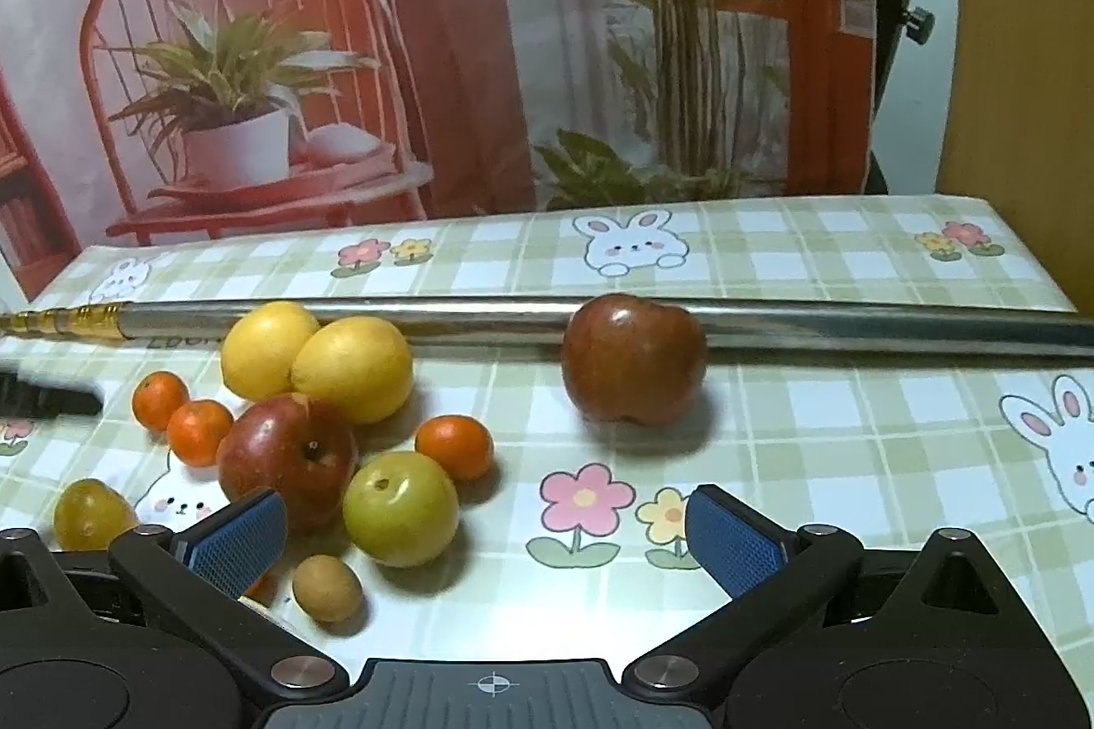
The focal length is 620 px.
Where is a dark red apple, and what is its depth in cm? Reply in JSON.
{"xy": [634, 360], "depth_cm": 25.5}
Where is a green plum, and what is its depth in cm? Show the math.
Location: (400, 509)
Opposite edges: (401, 450), (401, 568)
Apparent size = 568 − 450 = 118 px
Real size ≈ 4.8 cm
Depth = focal length × real size ÷ apparent size = 620 × 4.8 ÷ 118 = 25.2 cm
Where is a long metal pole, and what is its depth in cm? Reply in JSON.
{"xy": [845, 323], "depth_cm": 28.2}
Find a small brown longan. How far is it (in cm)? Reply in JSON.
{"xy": [325, 587], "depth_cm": 22.6}
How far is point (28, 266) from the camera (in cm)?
77.4
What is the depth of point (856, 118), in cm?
55.0
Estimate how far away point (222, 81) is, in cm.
60.2
